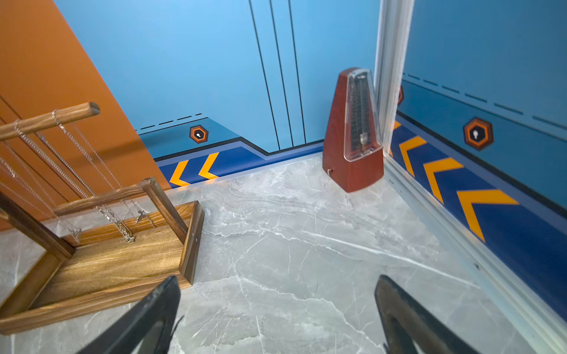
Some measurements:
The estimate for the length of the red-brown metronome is 204 millimetres.
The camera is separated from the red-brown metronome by 367 millimetres.
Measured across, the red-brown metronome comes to 91 millimetres.
